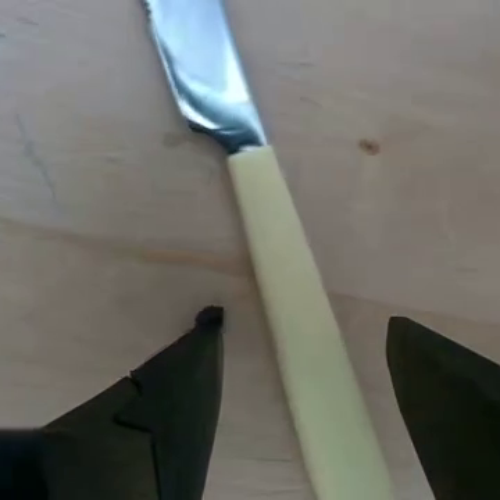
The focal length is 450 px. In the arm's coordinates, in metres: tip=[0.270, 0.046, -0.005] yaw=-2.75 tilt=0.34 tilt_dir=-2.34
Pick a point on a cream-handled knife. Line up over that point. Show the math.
Cream-handled knife: pixel (289, 300)
Spot straight below the gripper: (300, 332)
Gap right in the image ≈ -0.003 m
Gap up in the image ≈ 0.009 m
Image right, in the arm's axes = (cos(yaw), sin(yaw)) = (cos(-2.75), sin(-2.75)) = (-0.924, -0.382)
Image up, in the arm's axes = (-sin(yaw), cos(yaw)) = (0.382, -0.924)
Move = gap right × image right + gap up × image up = -0.003 × (-0.924, -0.382) + 0.009 × (0.382, -0.924) = (0.006, -0.007) m
Target = tip + move = (0.270, 0.046) + (0.006, -0.007) = (0.276, 0.039) m
Distance to move = √(0.006² + (-0.007)²) = 0.009 m
Lined up to begin with (within 0.02 m)? 0.009 < 0.02, so yes
